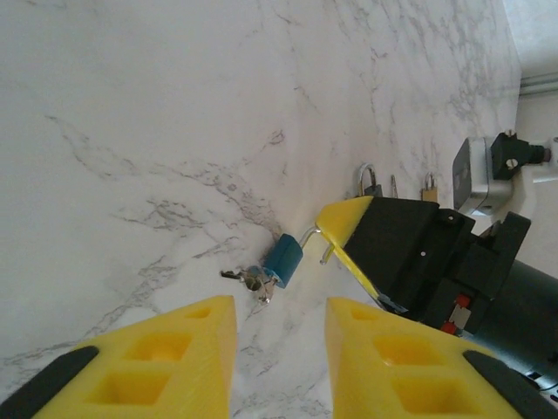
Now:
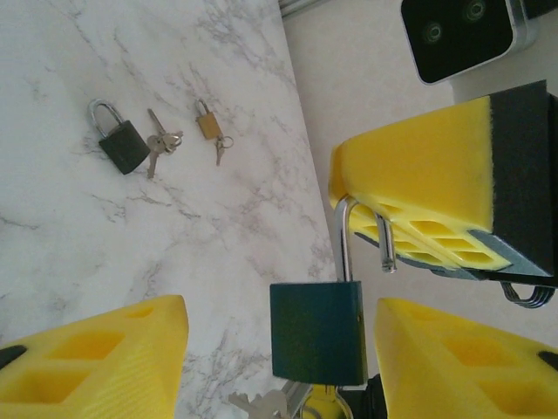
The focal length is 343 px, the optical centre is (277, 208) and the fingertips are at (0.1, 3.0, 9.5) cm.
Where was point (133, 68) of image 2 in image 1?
[394, 137]
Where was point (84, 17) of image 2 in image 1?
[378, 91]
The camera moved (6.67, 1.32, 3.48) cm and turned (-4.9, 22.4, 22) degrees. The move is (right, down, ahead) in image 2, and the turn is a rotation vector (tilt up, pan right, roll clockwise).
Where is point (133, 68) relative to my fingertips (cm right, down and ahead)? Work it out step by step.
In image 1: (394, 137)
Lens distortion: small
With the camera's turn undone = (394, 137) rotated by (4.9, -22.4, -22) degrees = (220, 96)
Disparity in x = 220 − 133 = 87 px
Pixels from centre = 220 − 277 = -57 px
Depth = (focal length × move right − pixels from centre × move ahead) ÷ disparity = (343 × 6.67 − (-57) × 3.48) ÷ 87 = (2287.81 − (-198.36)) ÷ 87 = 2486.17 ÷ 87 = 28.6 cm
Right of the camera ≈ -12.2 cm
Down from the camera ≈ -11.8 cm
Offset = (right, down, depth) − fingertips = (-12.2, -11.8, 28.6) − (0.1, 3.0, 9.5) = (-12.3, -14.8, 19.1) cm
Between the fingers? no
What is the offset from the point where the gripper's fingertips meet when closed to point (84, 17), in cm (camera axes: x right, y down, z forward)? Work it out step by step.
In image 1: (378, 91)
Lens distortion: small
With the camera's turn undone = (378, 91) rotated by (4.9, -22.4, -22) degrees = (187, 55)
Disparity in x = 187 − 84 = 103 px
Pixels from centre = 187 − 277 = -90 px
Depth = (focal length × move right − pixels from centre × move ahead) ÷ disparity = (343 × 6.67 − (-90) × 3.48) ÷ 103 = (2287.81 − (-313.2)) ÷ 103 = 2601.01 ÷ 103 = 25.3 cm
Right of the camera ≈ -14.6 cm
Down from the camera ≈ -14.3 cm
Offset = (right, down, depth) − fingertips = (-14.6, -14.3, 25.3) − (0.1, 3.0, 9.5) = (-14.7, -17.3, 15.8) cm
Between the fingers? no
